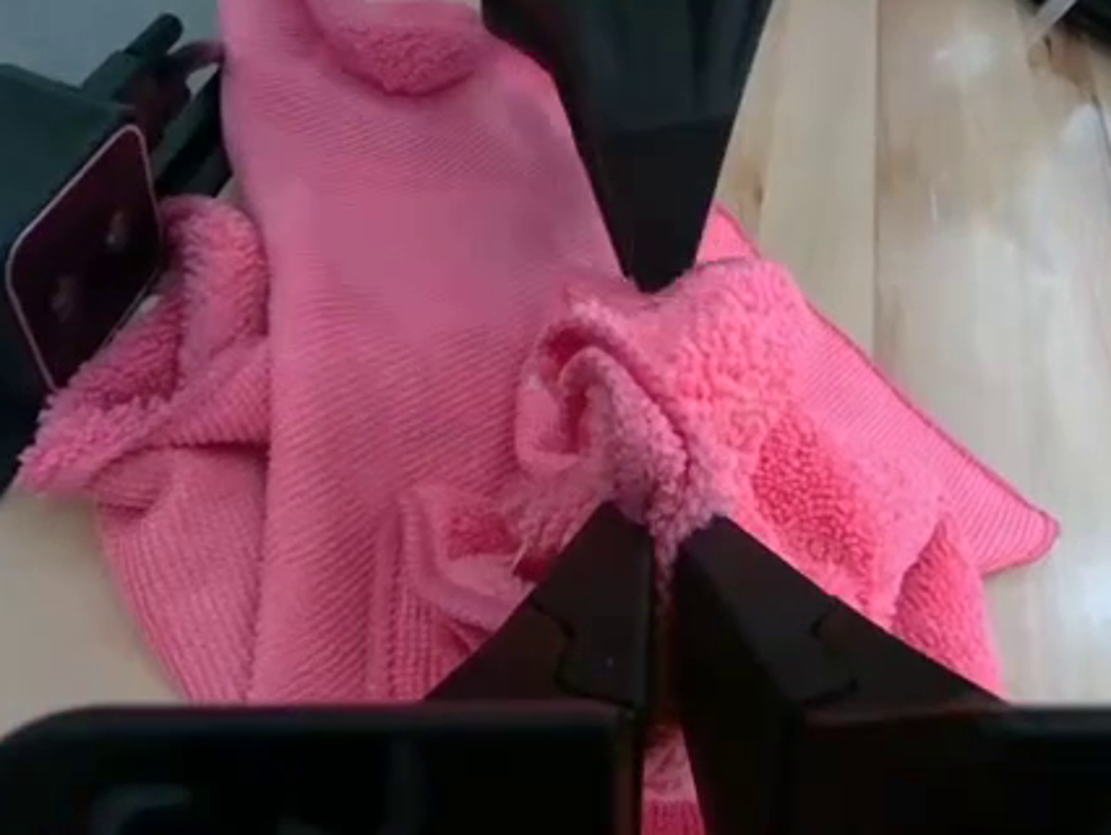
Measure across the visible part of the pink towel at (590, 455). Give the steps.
Real size ≈ 19.7 cm
Edge pixels: (165, 287), (985, 611)
Size in the image = √((985 − 165)² + (611 − 287)²) = 882 px
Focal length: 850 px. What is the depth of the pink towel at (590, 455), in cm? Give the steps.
Distance from the camera = focal length × real size ÷ size in the image = 850 × 19.7 ÷ 882 = 19.0 cm
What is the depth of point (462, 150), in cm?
24.2
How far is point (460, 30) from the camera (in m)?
0.25
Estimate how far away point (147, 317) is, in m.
0.18
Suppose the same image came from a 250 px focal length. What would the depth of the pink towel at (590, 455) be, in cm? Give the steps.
Distance from the camera = focal length × real size ÷ size in the image = 250 × 19.7 ÷ 882 = 5.6 cm
